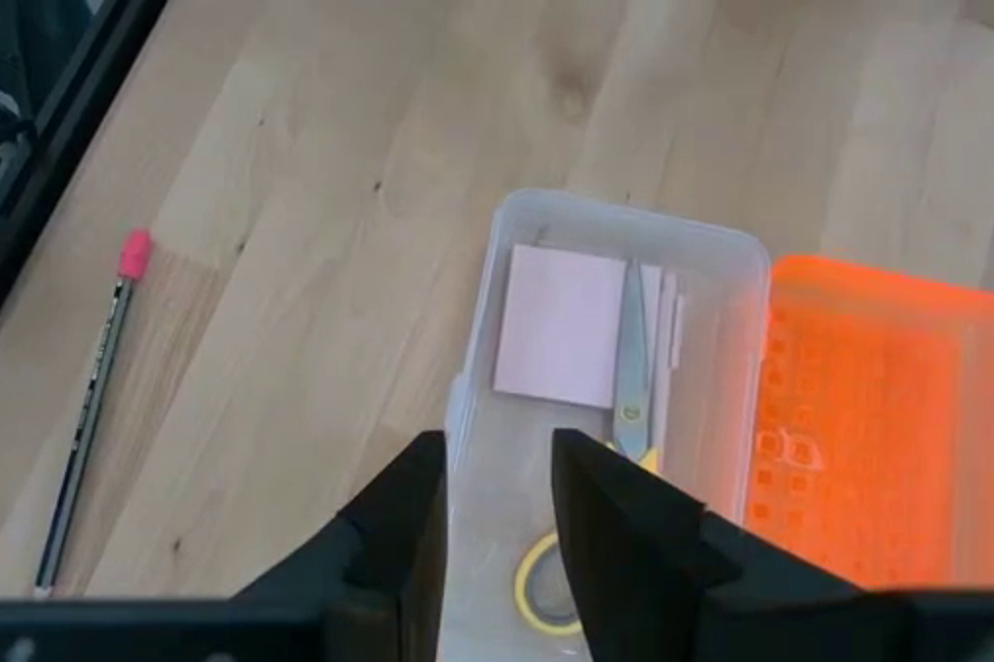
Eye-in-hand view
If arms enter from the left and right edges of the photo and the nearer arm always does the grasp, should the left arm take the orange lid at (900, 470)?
No
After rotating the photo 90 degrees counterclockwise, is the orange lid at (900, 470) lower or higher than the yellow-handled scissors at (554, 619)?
Higher
